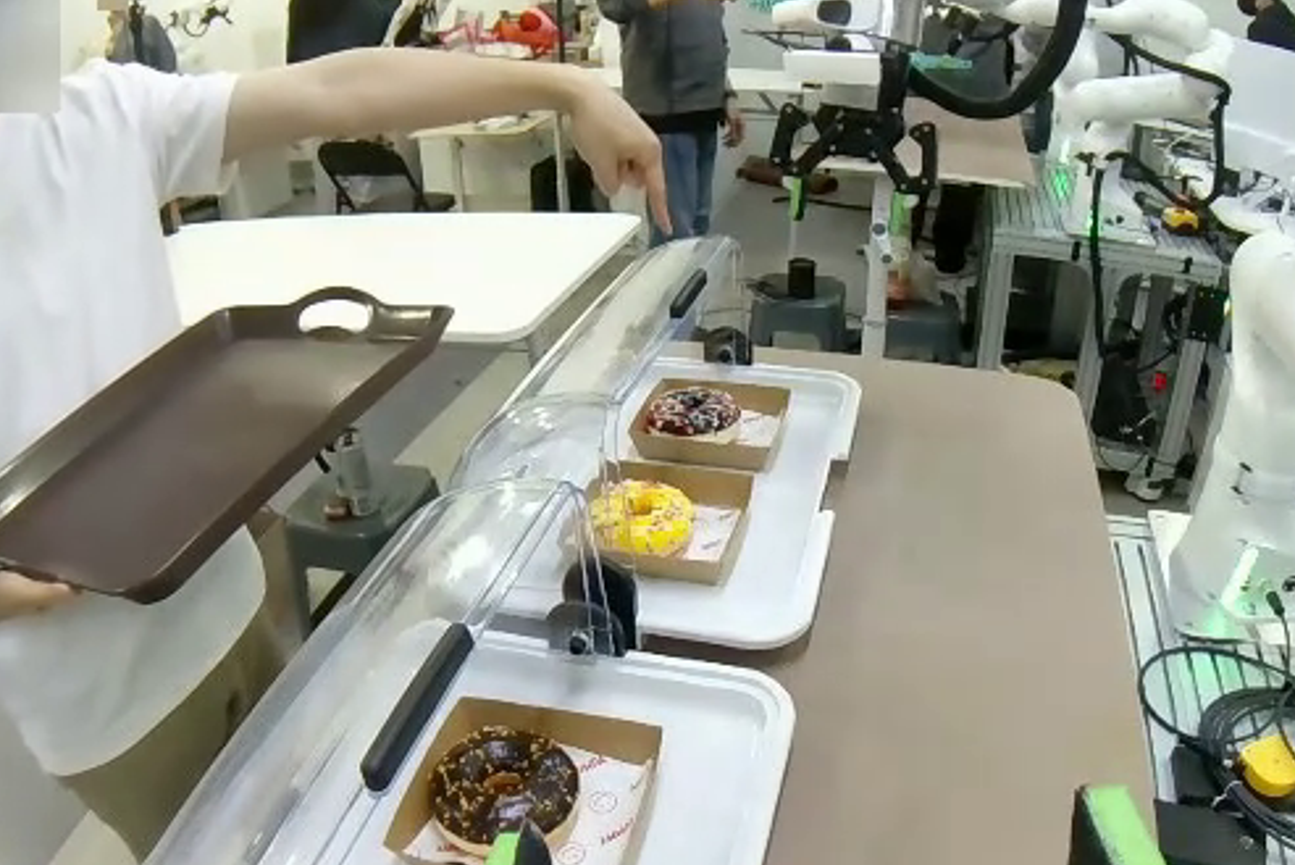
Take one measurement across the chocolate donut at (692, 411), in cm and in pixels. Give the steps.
Physical size ≈ 9.2 cm
Edge pixels: (647, 411), (739, 411)
Size in pixels = 739 − 647 = 92 px
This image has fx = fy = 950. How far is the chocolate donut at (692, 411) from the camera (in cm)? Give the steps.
Depth = focal length × physical size ÷ size in pixels = 950 × 9.2 ÷ 92 = 95.0 cm
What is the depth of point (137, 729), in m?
0.757
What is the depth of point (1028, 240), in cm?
225.8
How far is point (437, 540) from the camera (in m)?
0.521
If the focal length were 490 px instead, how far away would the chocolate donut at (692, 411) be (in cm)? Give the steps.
Depth = focal length × physical size ÷ size in pixels = 490 × 9.2 ÷ 92 = 49.0 cm
